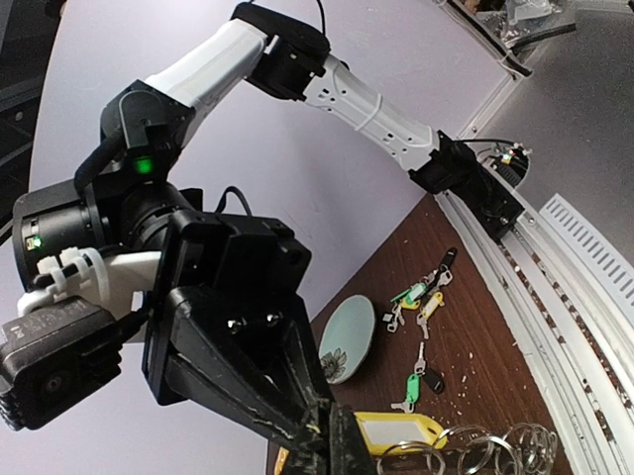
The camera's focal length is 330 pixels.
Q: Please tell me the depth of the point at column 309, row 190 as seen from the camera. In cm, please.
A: Approx. 73.0 cm
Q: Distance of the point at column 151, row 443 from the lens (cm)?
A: Approx. 61.3 cm
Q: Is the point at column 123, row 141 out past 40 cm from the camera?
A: No
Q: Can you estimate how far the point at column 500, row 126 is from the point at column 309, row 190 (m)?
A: Approx. 0.425 m
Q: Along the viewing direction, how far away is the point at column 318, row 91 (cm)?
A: Approx. 38.9 cm
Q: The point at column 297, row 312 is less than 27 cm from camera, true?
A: Yes
